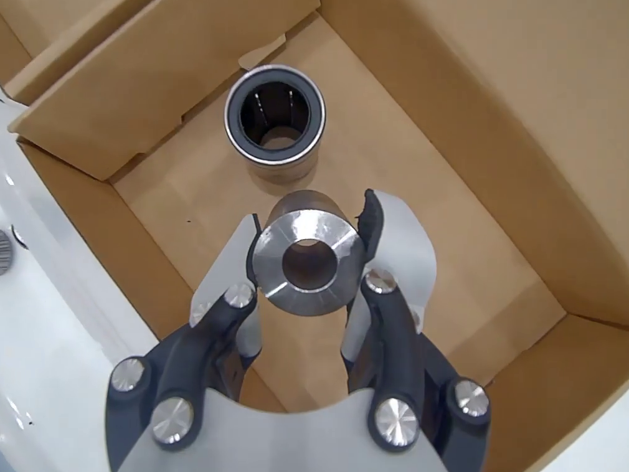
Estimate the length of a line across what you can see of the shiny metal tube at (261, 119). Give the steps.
Physical size ~ 4.9 cm
Opposite edges: (225, 110), (322, 134)
Apparent size = sqrt((322 - 225)**2 + (134 - 110)**2) = 100 px
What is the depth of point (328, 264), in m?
0.105
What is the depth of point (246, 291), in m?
0.087
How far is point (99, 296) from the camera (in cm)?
12.9
